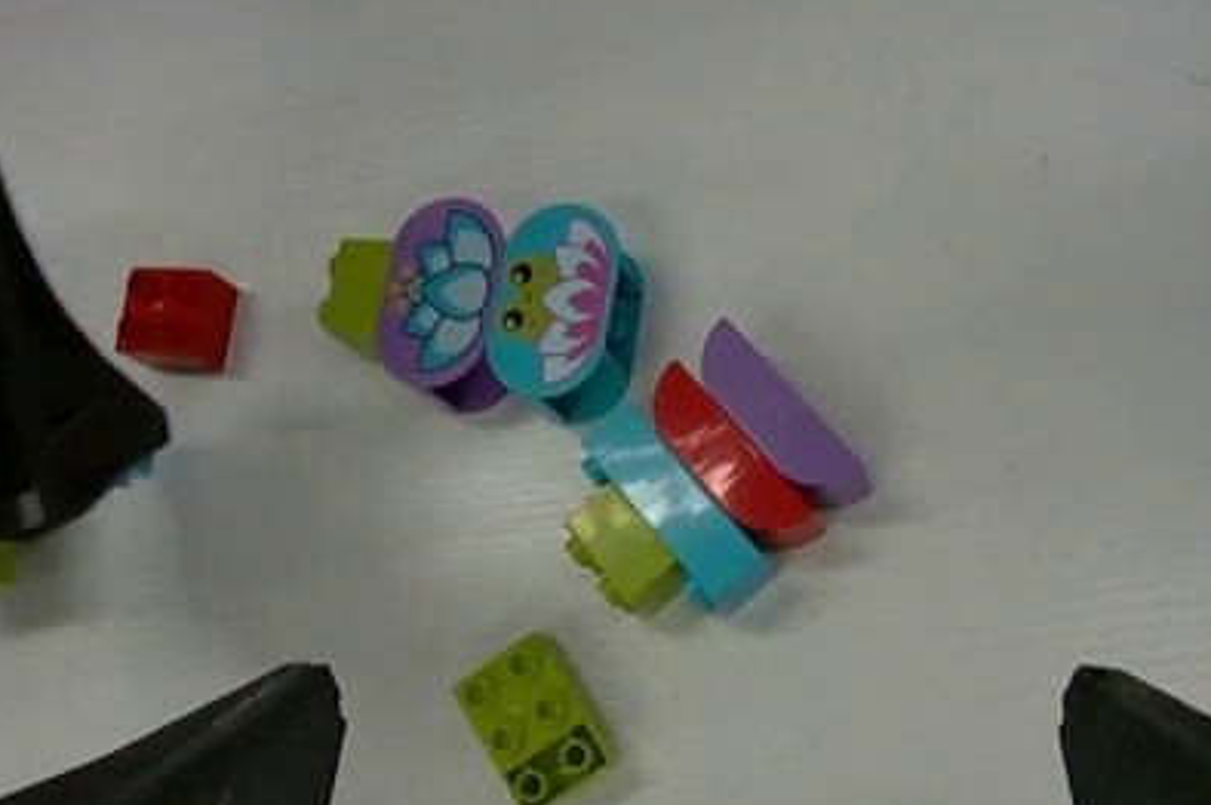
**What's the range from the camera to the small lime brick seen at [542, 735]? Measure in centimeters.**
The depth is 35.5 cm.

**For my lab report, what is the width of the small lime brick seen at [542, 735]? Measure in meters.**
Best guess: 0.034 m.

